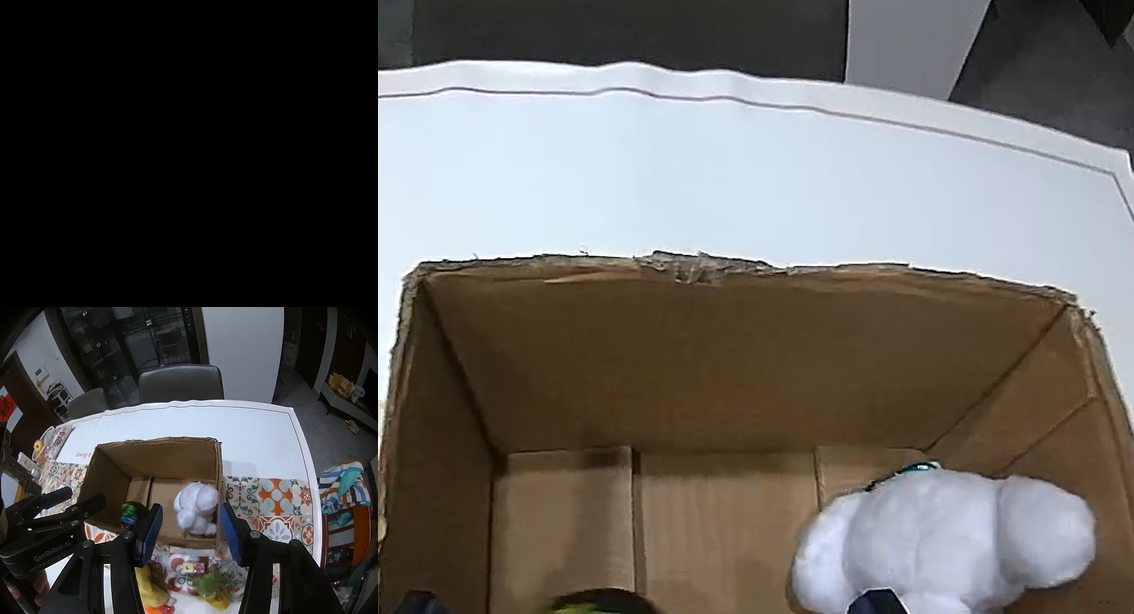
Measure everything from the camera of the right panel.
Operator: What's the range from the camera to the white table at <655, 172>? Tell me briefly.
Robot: From the lens, the white table at <655, 172> is about 17.7in away.
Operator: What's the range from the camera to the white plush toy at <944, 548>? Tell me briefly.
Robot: From the lens, the white plush toy at <944, 548> is about 9.2in away.
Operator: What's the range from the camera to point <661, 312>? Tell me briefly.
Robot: From the lens, point <661, 312> is about 8.8in away.
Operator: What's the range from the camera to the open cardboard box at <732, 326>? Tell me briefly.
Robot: From the lens, the open cardboard box at <732, 326> is about 9.3in away.
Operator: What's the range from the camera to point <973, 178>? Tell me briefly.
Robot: From the lens, point <973, 178> is about 20.1in away.
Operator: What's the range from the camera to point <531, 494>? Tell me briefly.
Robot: From the lens, point <531, 494> is about 11.4in away.
